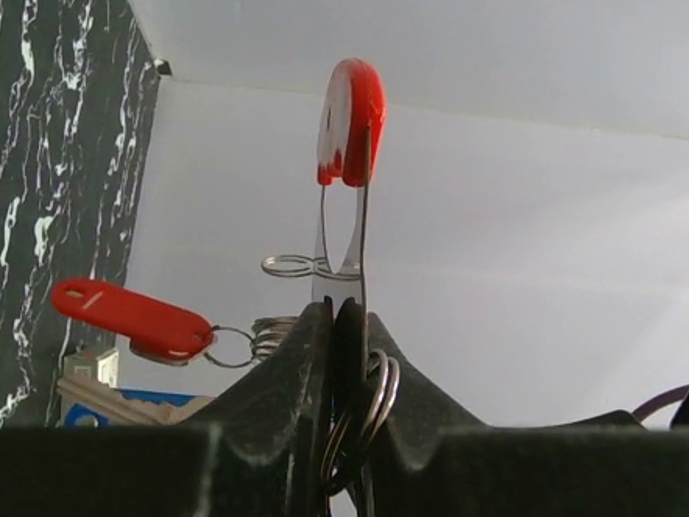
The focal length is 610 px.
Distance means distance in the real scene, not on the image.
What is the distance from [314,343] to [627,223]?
82.3cm

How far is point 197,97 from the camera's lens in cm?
85.5

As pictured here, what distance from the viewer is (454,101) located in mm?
850

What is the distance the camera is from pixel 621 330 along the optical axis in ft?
2.577

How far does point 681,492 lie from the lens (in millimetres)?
32

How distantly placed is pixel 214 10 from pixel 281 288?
0.345m

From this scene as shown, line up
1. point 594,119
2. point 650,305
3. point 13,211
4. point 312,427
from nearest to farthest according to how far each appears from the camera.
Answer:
point 312,427 < point 13,211 < point 650,305 < point 594,119

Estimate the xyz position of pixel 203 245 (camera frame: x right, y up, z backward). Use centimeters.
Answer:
(-18.2, 1.7, -79.1)

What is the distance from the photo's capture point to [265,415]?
84mm

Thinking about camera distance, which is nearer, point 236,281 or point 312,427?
point 312,427

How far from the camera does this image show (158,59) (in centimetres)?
81.7

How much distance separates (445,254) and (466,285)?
0.050m

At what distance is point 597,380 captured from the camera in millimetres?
764

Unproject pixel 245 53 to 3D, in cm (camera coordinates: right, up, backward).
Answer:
(-12.8, 26.6, -78.9)

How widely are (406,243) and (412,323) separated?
4.19 inches

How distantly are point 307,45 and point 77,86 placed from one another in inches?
12.40

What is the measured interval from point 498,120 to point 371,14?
273 mm

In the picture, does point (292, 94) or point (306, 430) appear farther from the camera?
point (292, 94)

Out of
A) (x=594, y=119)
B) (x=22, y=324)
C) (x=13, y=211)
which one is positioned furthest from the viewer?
(x=594, y=119)

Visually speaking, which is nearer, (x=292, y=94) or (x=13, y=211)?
(x=13, y=211)

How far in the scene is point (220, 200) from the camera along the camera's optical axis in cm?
81.1

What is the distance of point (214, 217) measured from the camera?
80.3 centimetres

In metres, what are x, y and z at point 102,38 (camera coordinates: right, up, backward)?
(-0.235, 0.214, -0.588)
